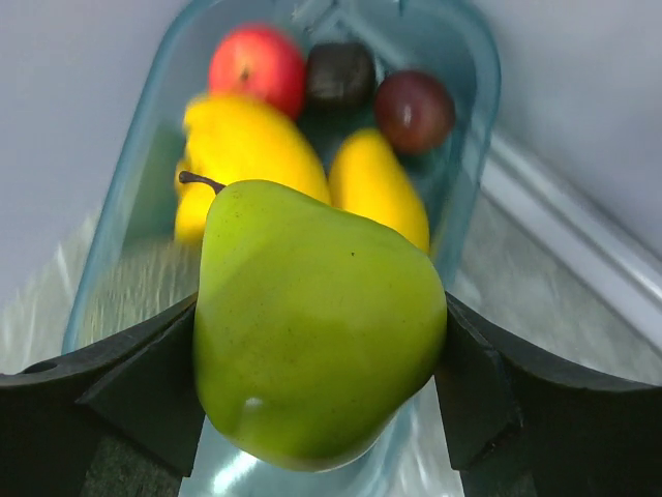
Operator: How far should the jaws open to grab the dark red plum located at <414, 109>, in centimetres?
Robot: 5.2 cm
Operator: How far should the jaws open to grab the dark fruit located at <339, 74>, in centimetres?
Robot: 5.0 cm
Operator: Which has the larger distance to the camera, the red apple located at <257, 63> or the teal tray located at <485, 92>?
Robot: the red apple
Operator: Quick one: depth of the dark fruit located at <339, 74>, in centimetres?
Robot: 29.6 cm
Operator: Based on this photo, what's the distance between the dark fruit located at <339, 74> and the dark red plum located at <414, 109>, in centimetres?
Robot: 6.3 cm
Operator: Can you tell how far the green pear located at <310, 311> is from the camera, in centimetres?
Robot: 9.5 cm
